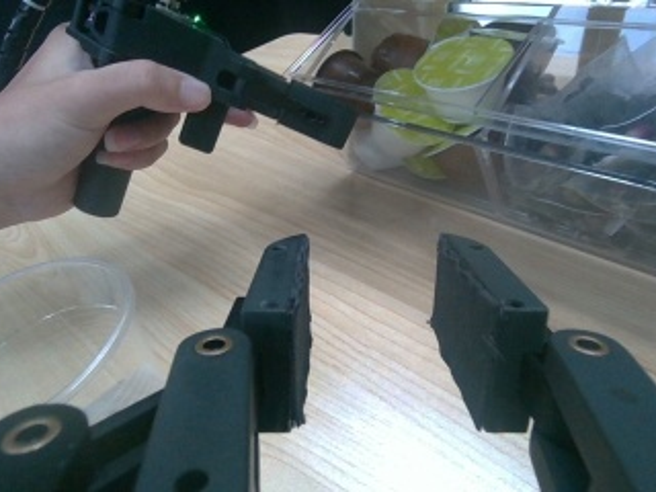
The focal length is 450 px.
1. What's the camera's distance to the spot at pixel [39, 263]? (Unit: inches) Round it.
13
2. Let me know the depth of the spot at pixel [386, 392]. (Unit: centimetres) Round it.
20
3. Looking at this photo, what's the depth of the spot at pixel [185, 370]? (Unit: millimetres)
65
